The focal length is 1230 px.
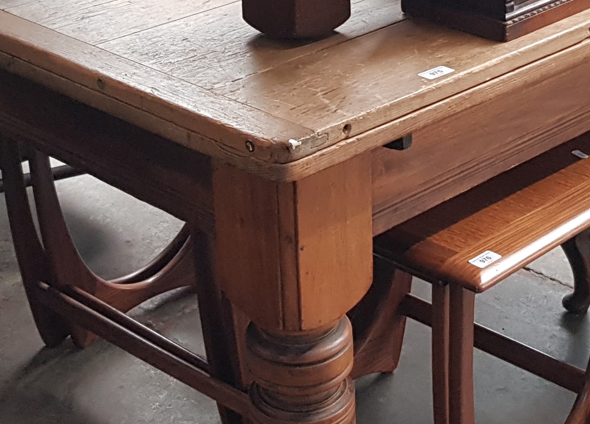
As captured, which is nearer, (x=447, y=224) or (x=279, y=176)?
(x=279, y=176)

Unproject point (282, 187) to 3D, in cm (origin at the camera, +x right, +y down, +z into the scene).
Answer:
(-1, -2, 120)

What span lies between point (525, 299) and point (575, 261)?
16cm

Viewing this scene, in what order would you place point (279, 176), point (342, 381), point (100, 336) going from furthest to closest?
point (100, 336), point (342, 381), point (279, 176)

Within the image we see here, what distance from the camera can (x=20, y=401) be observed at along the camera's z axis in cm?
220

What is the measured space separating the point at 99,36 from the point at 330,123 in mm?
356

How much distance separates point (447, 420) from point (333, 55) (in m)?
0.53

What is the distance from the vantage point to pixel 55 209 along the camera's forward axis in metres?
2.15

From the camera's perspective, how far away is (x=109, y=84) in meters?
1.27

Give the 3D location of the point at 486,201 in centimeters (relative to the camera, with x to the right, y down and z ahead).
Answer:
(24, -1, 155)

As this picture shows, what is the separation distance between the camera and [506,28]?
4.38 ft

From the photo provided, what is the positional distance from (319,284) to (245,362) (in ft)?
2.01

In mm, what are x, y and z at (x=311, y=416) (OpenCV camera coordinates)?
(18, 223, 1353)

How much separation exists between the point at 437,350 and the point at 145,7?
0.55 meters

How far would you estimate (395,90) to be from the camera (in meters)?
1.23

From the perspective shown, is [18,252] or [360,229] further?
[18,252]

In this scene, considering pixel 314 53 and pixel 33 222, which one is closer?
pixel 314 53

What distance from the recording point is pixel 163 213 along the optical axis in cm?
289

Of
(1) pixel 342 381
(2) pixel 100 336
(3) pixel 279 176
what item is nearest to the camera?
(3) pixel 279 176

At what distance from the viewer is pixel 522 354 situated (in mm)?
1895

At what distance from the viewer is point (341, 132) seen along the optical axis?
1166 millimetres

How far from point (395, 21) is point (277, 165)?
349 millimetres

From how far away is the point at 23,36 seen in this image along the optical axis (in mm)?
1381
